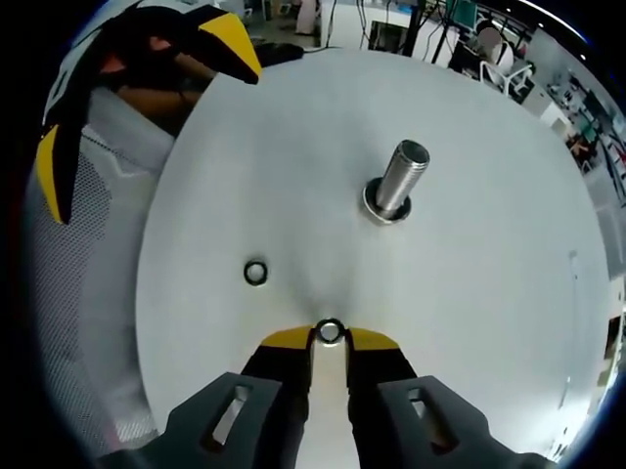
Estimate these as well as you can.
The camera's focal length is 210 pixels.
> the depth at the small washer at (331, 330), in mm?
About 123 millimeters
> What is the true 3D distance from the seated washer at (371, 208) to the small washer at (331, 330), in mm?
About 85 millimeters
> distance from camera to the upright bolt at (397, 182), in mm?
About 107 millimeters
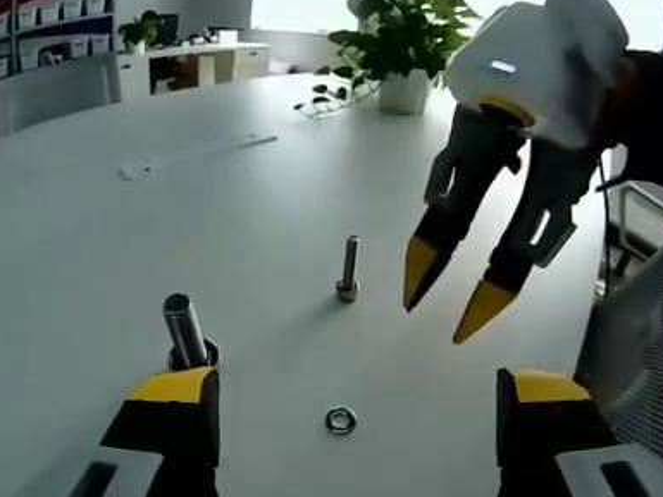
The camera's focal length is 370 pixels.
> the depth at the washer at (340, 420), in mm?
About 215 millimeters
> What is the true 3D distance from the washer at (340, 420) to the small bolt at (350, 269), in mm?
About 122 millimeters
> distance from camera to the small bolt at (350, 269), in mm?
About 292 millimeters
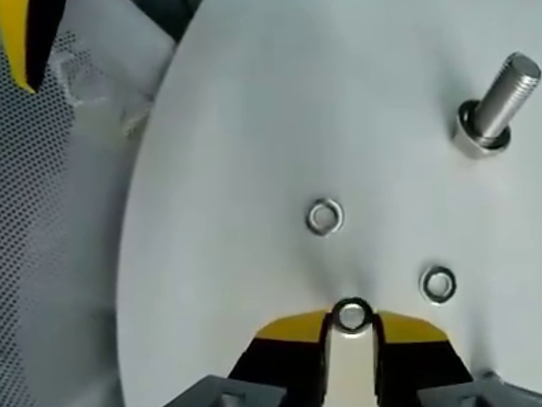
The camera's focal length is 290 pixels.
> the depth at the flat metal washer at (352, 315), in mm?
About 123 millimeters
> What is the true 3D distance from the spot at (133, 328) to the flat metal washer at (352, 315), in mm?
About 123 millimeters
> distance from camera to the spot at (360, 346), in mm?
About 119 millimeters
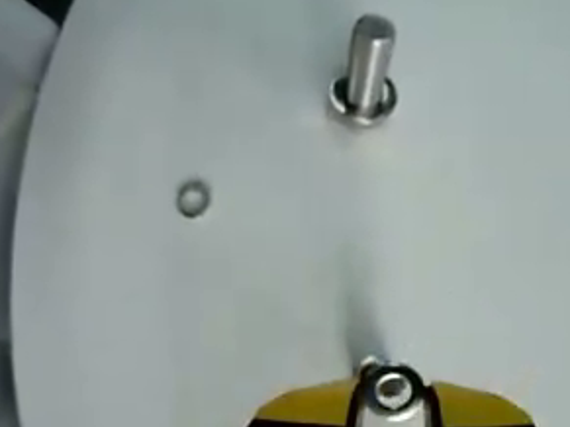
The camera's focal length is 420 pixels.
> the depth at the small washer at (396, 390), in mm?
About 123 millimeters
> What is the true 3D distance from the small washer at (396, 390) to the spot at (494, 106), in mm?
About 179 millimeters
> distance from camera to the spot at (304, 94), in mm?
About 230 millimeters
